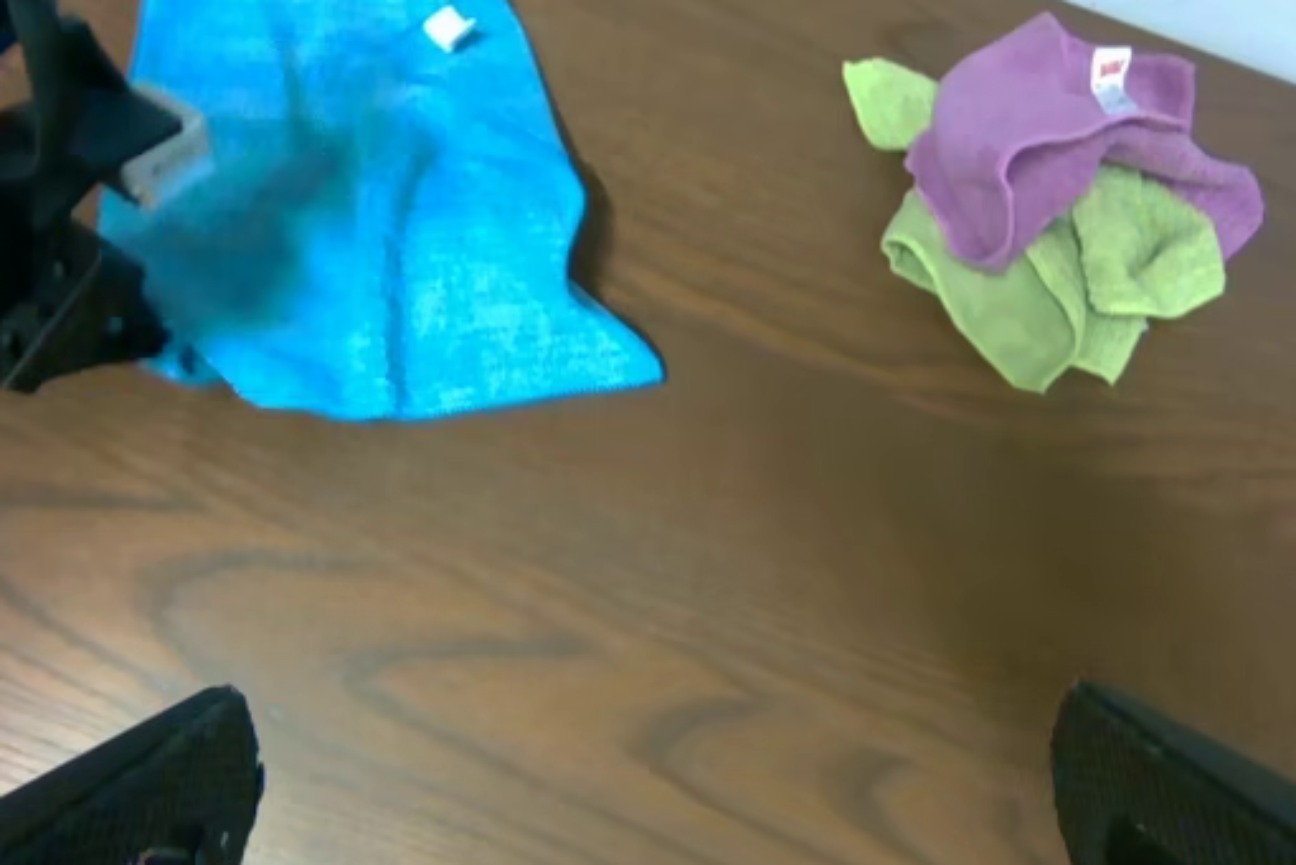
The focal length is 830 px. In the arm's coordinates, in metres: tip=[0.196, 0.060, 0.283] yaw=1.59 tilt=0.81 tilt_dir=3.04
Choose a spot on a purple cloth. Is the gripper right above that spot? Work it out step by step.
Purple cloth: at (1008, 156)
Where the gripper would land: (564, 765)
Error right in the picture ≈ 0.209 m
Error up in the picture ≈ 0.286 m
Picture right, in the arm's axes = (cos(yaw), sin(yaw)) = (cos(1.59), sin(1.59)) = (-0.019, 1.000)
Picture up, in the arm's axes = (-sin(yaw), cos(yaw)) = (-1.000, -0.019)
Move = error right × picture right + error up × picture up = 0.209 × (-0.019, 1.000) + 0.286 × (-1.000, -0.019) = (-0.290, 0.204) m
New position = tip + move = (0.196, 0.060) + (-0.290, 0.204) = (-0.094, 0.264) m
Distance to move = √((-0.290)² + 0.204²) = 0.355 m
Lined up (within 0.02 m)? 0.355 ≥ 0.02, so no
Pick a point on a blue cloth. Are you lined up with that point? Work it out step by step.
Blue cloth: at (363, 295)
Where the gripper would land: (564, 765)
Error right in the picture ≈ -0.113 m
Error up in the picture ≈ 0.226 m
Picture right, in the arm's axes = (cos(yaw), sin(yaw)) = (cos(1.59), sin(1.59)) = (-0.019, 1.000)
Picture up, in the arm's axes = (-sin(yaw), cos(yaw)) = (-1.000, -0.019)
Move = error right × picture right + error up × picture up = -0.113 × (-0.019, 1.000) + 0.226 × (-1.000, -0.019) = (-0.224, -0.117) m
New position = tip + move = (0.196, 0.060) + (-0.224, -0.117) = (-0.028, -0.057) m
Distance to move = √((-0.224)² + (-0.117)²) = 0.253 m
Lined up (within 0.02 m)? 0.253 ≥ 0.02, so no
